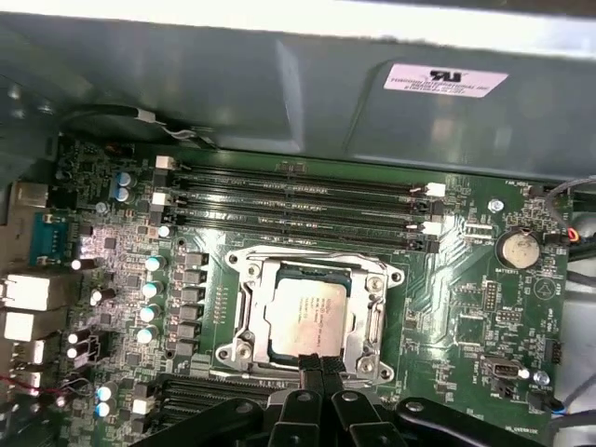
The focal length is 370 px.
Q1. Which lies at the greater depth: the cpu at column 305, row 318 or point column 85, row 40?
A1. The farther one is the cpu at column 305, row 318.

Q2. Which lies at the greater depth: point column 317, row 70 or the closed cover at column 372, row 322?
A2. The farther one is the closed cover at column 372, row 322.

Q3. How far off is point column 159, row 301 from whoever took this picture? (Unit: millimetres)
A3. Around 217 millimetres.

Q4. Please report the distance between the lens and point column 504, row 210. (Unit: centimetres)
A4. 21 centimetres.

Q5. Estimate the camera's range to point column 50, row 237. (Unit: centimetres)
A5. Approximately 21 centimetres.

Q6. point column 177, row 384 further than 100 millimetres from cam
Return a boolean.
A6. True

